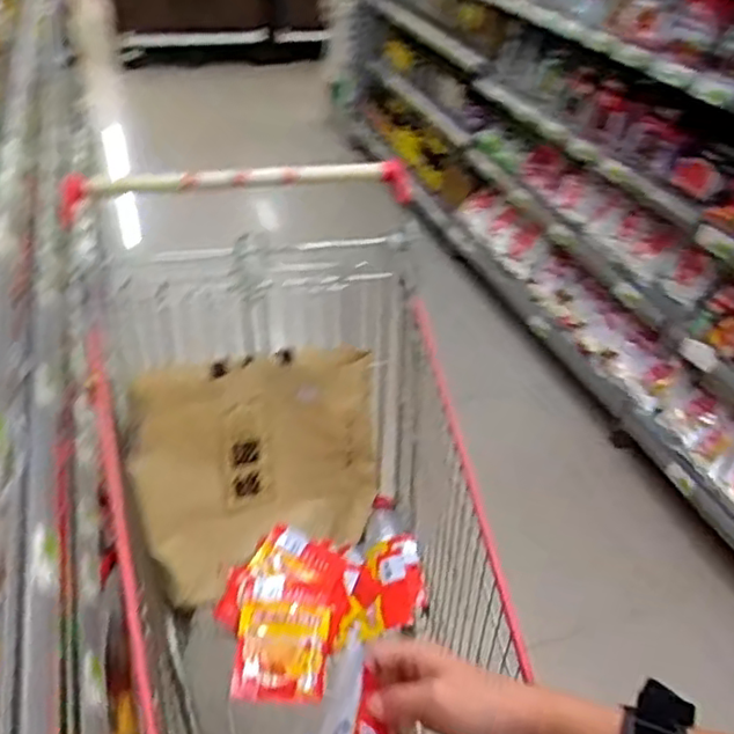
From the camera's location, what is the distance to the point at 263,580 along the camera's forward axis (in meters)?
1.114

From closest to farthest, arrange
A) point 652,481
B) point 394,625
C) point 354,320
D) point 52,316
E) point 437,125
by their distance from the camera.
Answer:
1. point 394,625
2. point 354,320
3. point 52,316
4. point 652,481
5. point 437,125

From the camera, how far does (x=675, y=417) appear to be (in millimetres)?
1815

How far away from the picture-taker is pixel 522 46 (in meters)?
2.153

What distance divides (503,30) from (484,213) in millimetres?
585

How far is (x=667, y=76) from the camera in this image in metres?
1.656

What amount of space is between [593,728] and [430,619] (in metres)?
0.659

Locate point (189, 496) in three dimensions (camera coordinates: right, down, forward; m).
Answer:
(-0.263, 0.191, 1.100)

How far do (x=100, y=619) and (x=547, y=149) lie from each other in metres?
1.745

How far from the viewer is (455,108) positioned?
2.623 meters

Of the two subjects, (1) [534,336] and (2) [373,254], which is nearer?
(2) [373,254]

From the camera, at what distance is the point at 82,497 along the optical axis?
120.7 cm

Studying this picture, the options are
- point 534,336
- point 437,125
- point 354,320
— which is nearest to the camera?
point 354,320

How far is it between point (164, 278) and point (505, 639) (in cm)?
65.0

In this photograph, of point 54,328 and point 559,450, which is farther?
point 559,450

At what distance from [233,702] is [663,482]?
1.278 meters

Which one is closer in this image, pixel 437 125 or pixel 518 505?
pixel 518 505

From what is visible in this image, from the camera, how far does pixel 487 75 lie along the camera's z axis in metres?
2.430

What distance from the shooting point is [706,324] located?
66.58 inches

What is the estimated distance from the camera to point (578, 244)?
84.79 inches

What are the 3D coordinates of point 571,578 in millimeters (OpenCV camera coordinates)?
(490, 507, 1781)

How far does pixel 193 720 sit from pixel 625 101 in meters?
1.601

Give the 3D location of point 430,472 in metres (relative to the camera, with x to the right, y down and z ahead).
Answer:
(0.090, 0.151, 1.057)
